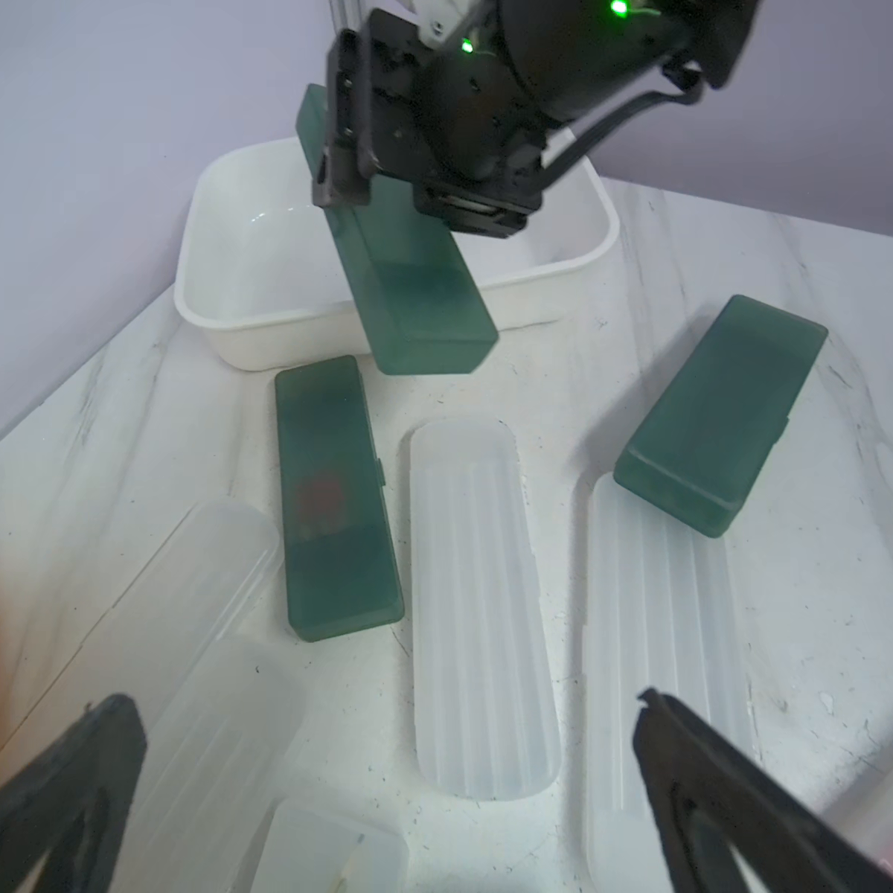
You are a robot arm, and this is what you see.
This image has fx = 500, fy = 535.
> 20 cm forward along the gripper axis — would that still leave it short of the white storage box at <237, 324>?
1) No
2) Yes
2) Yes
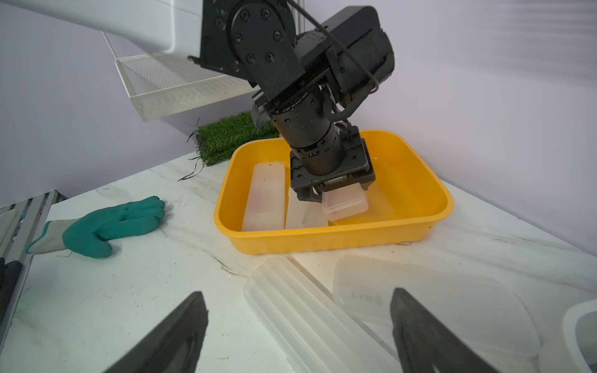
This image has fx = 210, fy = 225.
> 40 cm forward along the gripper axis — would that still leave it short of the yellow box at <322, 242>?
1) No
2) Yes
1) No
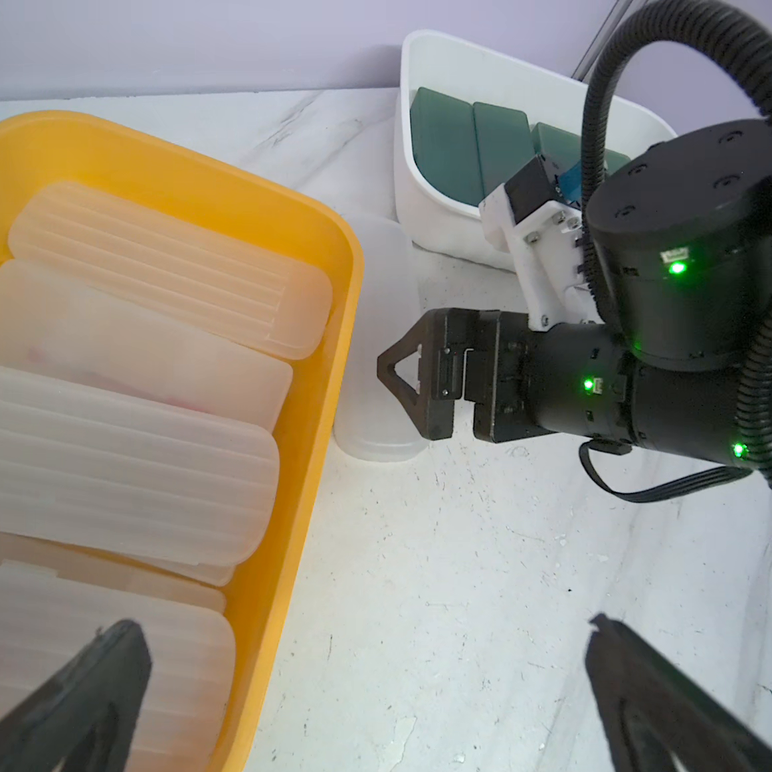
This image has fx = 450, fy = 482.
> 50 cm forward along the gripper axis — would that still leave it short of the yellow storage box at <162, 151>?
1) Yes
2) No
2) No
